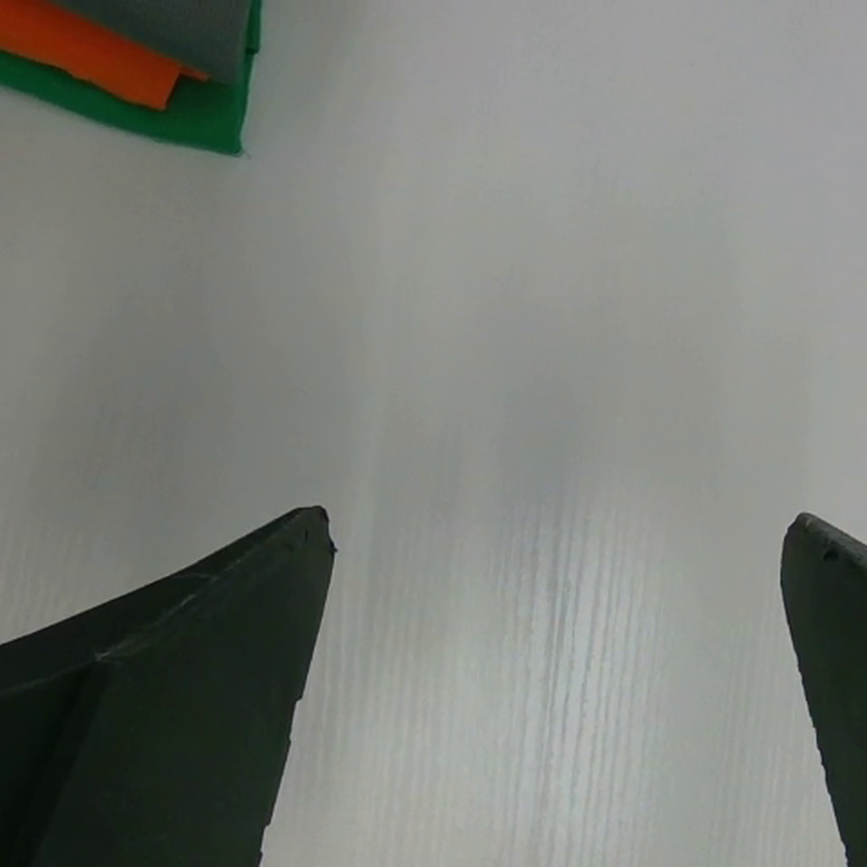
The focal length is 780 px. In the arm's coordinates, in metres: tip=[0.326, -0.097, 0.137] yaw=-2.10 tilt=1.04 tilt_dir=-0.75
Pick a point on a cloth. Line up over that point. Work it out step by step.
Cloth: at (201, 118)
Spot straight below the gripper: (422, 534)
Gap right in the picture ≈ -0.074 m
Gap up in the picture ≈ 0.127 m
Picture right, in the arm's axes = (cos(yaw), sin(yaw)) = (cos(-2.10), sin(-2.10)) = (-0.505, -0.863)
Picture up, in the arm's axes = (-sin(yaw), cos(yaw)) = (0.863, -0.505)
Move = gap right × picture right + gap up × picture up = -0.074 × (-0.505, -0.863) + 0.127 × (0.863, -0.505) = (0.147, 0.000) m
Goal = tip + move = (0.326, -0.097) + (0.147, 0.000) = (0.473, -0.097) m
Distance to move = √(0.147² + 0.000²) = 0.147 m
Lined up before moving (within 0.02 m)? 0.147 ≥ 0.02, so no
